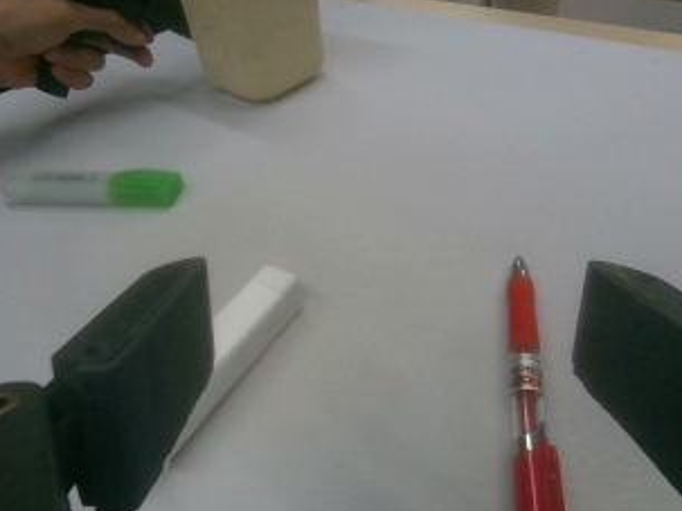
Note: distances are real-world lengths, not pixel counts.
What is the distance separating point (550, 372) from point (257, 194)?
0.622 ft

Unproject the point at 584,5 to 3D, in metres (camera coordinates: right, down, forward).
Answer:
(0.934, -0.959, 1.843)

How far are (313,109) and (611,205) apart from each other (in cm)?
21.8

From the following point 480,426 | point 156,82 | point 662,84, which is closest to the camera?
point 480,426

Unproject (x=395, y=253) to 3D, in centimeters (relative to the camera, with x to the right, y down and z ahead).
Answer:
(2.7, -0.1, 24.6)

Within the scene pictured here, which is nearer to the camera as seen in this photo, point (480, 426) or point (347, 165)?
point (480, 426)

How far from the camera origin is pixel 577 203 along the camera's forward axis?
0.258m

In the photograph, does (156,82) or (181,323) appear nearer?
(181,323)

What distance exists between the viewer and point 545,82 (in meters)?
0.364

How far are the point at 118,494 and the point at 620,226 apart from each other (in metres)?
0.248

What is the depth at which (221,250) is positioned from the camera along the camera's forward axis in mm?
262

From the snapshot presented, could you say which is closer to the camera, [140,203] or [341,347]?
[341,347]

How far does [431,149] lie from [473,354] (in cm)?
15.8

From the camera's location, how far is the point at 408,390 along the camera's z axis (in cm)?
18.9

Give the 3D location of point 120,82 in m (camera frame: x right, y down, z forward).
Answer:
(-0.203, -0.160, 0.450)

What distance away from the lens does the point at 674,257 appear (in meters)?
0.222

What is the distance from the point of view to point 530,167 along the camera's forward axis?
28.7 cm

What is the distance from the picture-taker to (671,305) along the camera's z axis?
0.251 ft

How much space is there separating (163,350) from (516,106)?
0.326m

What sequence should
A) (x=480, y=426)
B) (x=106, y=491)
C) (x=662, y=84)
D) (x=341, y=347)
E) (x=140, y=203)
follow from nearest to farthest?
(x=106, y=491) < (x=480, y=426) < (x=341, y=347) < (x=140, y=203) < (x=662, y=84)

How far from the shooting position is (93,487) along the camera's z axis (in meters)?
0.068

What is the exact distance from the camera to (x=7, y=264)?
27.3 cm

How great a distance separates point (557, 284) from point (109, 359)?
200 mm
